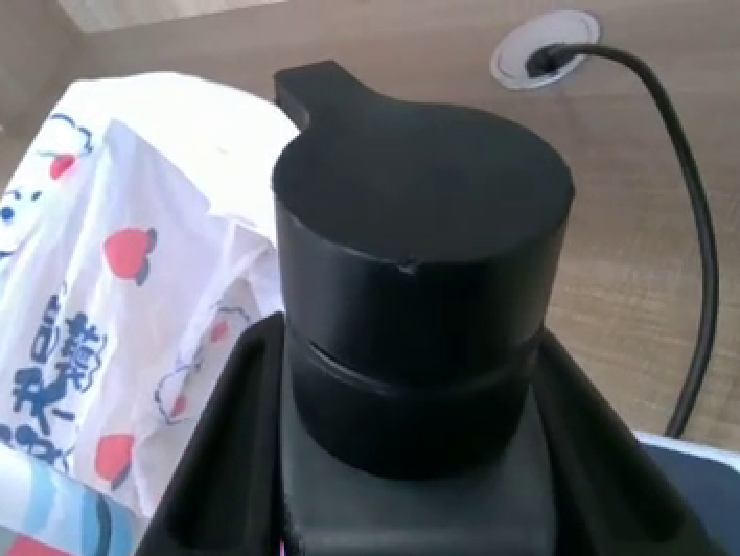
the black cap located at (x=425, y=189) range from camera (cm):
7.1
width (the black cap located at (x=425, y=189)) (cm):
2.9
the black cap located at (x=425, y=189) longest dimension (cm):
4.5
